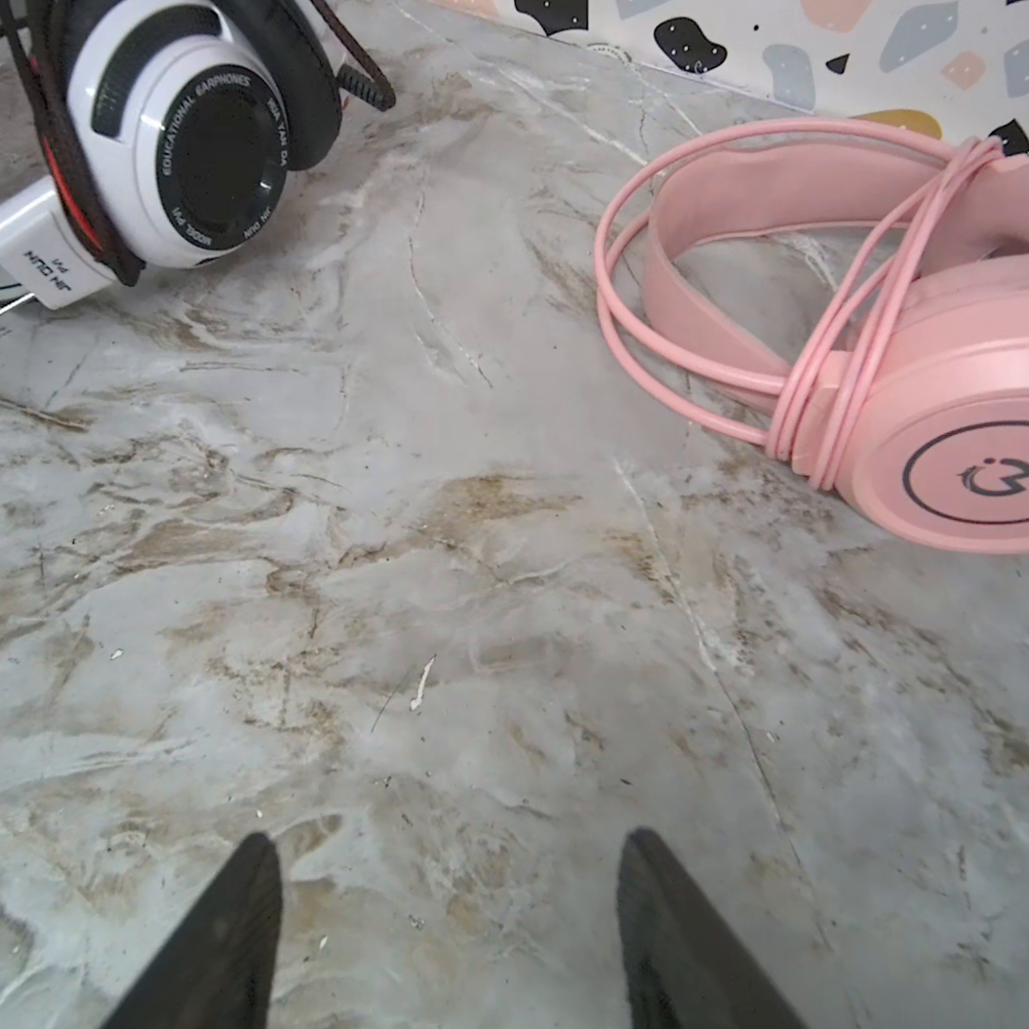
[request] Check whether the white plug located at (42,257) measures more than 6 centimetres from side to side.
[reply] No
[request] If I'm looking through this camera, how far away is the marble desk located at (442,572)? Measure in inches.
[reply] 9.9 inches
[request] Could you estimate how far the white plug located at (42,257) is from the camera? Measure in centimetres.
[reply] 25.7 centimetres
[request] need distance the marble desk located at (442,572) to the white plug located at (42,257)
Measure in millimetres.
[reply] 194 millimetres
